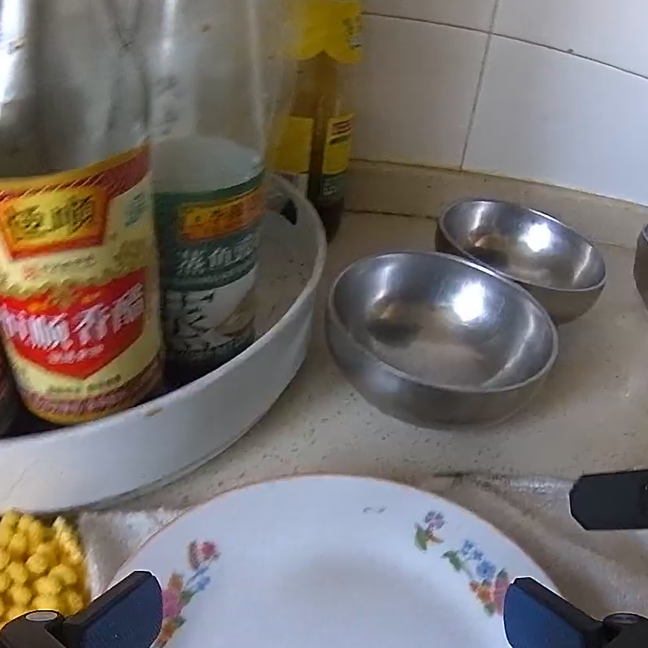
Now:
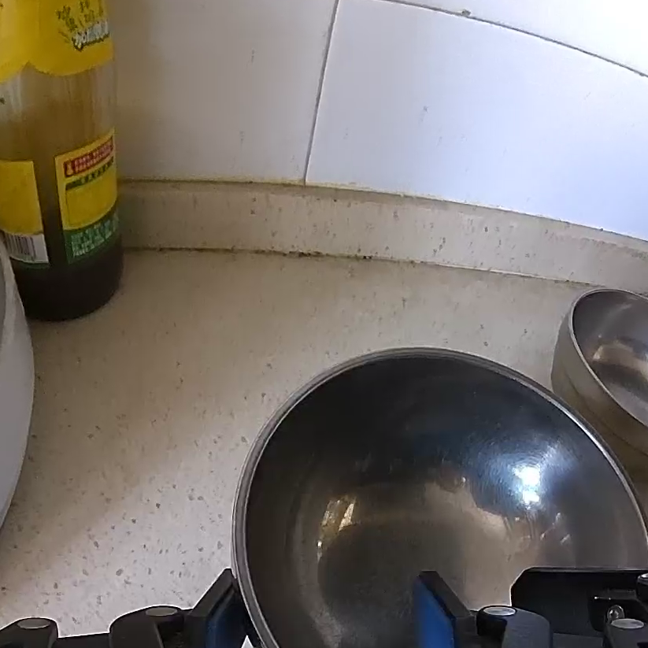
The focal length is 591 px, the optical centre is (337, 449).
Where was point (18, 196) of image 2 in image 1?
[294, 144]
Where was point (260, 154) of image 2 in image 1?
[433, 145]
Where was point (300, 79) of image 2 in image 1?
[464, 92]
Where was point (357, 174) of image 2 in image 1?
[498, 164]
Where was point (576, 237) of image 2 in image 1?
out of view
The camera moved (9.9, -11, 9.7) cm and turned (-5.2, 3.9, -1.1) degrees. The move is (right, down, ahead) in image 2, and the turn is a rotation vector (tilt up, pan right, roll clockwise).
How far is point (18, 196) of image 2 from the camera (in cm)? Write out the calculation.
Match in image 1: (294, 144)
Lens distortion: too large to triangulate
Depth by eye ≈ 22.0 cm
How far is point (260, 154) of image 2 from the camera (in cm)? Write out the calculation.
Match in image 1: (433, 145)
Lens distortion: too large to triangulate
Depth by eye ≈ 31.0 cm
